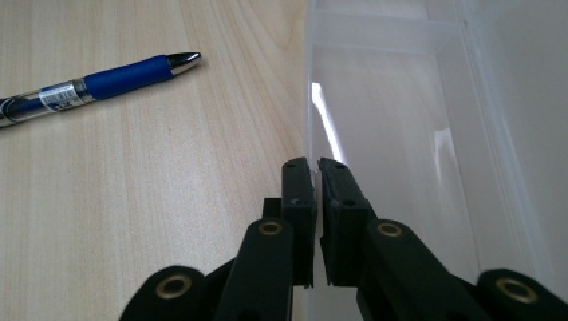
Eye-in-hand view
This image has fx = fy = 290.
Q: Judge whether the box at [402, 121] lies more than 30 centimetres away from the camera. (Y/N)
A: N
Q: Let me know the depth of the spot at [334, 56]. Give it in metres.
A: Around 0.147 metres.
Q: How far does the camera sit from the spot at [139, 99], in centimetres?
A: It's roughly 14.3 centimetres from the lens.
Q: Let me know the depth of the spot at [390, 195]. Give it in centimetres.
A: The camera is 12.1 centimetres from the spot at [390, 195].
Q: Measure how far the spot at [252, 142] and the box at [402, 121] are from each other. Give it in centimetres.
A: 7.0 centimetres
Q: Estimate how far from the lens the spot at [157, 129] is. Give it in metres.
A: Its depth is about 0.137 metres.
